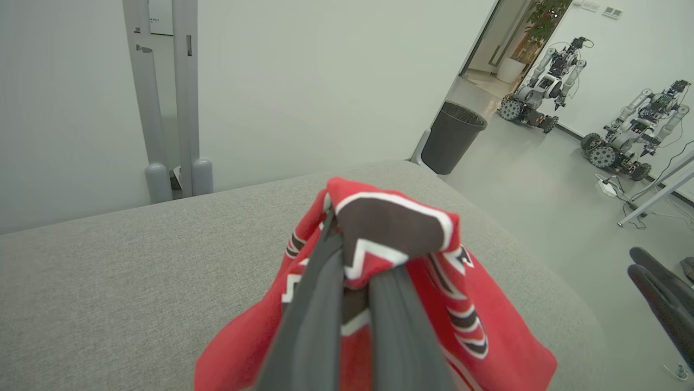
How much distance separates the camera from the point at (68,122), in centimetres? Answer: Depth: 38.3 cm.
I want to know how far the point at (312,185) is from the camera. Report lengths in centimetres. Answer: Looks like 46.6 cm.
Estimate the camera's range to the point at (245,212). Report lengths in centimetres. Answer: Maybe 36.6 cm.
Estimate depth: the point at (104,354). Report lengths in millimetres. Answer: About 195 mm from the camera.
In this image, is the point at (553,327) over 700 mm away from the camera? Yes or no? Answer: no
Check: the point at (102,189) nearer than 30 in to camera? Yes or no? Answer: yes
